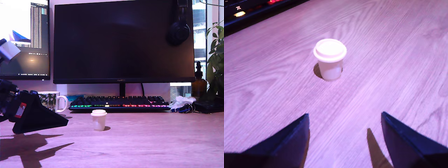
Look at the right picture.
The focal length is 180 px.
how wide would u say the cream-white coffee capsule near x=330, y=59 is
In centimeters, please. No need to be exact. I'd put it at 3 centimeters.
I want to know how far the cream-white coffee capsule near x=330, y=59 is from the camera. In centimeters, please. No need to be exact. The depth is 18 centimeters.
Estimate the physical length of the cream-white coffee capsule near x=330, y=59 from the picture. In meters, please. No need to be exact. It measures roughly 0.05 meters.
